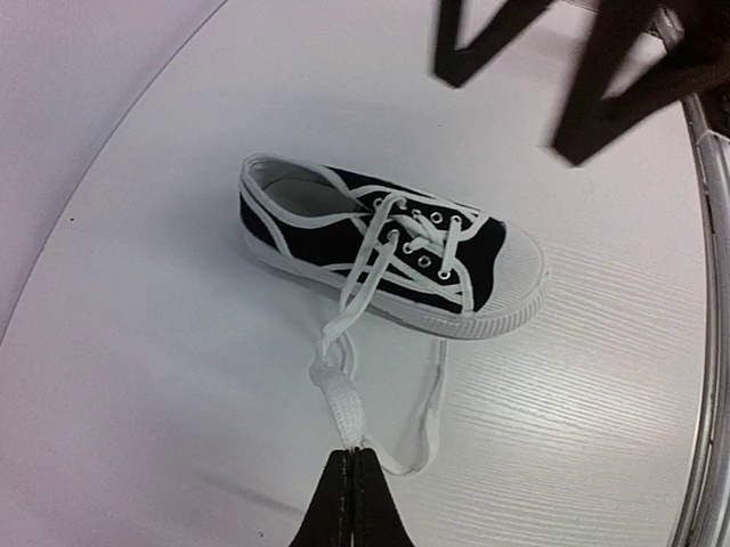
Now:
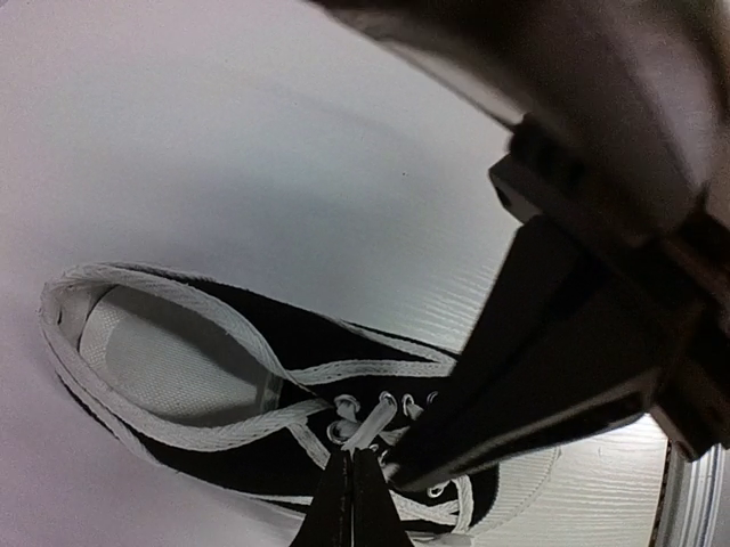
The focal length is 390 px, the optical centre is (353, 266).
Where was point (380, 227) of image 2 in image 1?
[424, 156]
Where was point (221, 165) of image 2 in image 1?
[328, 136]
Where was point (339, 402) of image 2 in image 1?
[376, 204]
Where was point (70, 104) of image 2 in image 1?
[233, 116]
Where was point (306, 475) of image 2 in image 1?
[359, 245]
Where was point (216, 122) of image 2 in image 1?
[322, 114]
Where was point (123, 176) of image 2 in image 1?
[272, 148]
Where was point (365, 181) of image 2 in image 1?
[414, 133]
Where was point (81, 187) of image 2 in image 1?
[248, 156]
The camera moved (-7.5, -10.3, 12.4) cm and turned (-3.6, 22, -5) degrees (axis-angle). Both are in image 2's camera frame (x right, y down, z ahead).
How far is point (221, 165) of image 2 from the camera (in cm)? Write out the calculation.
In image 1: (328, 136)
Lens distortion: too large to triangulate
Estimated depth ≈ 20.6 cm
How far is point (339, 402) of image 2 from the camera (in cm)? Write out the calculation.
In image 1: (376, 204)
Lens distortion: small
Without the rotation = (376, 204) rotated by (3.6, -22, 5) degrees = (228, 170)
Disparity in y = 170 − 402 = -232 px
Pixels from centre = 170 − 266 = -96 px
Depth = (focal length × move down − pixels from centre × move ahead) ÷ disparity = (390 × (-10.3) − (-96) × 12.4) ÷ (-232) = (-4017 − (-1190.4)) ÷ (-232) = -2826.6 ÷ (-232) = 12.2 cm
